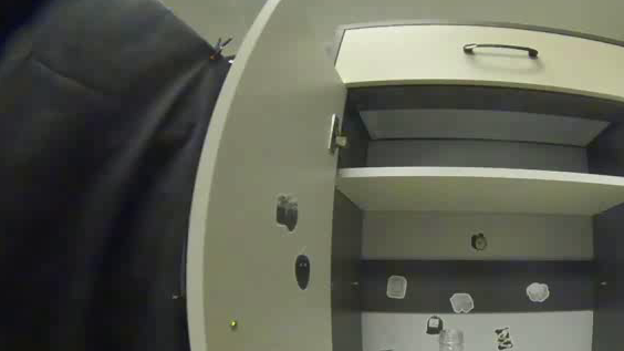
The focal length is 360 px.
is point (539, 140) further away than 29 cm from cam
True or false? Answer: True.
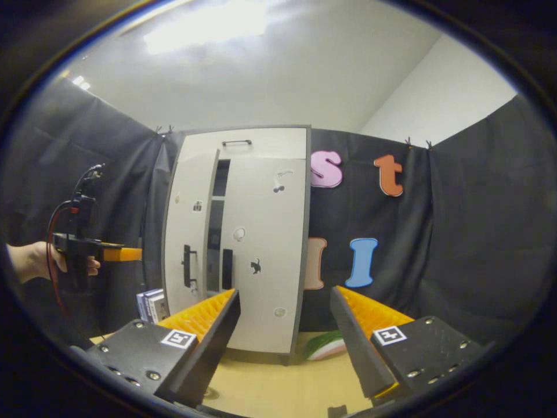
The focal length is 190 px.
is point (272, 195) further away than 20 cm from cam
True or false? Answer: True.
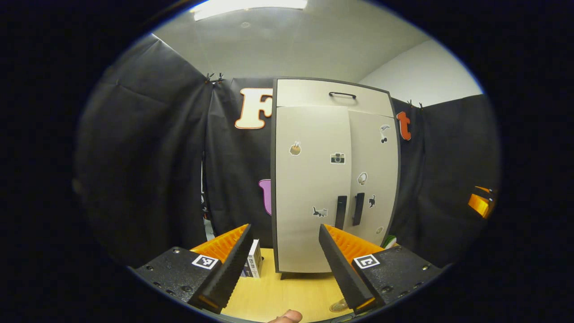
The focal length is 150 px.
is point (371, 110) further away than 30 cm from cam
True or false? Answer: True.
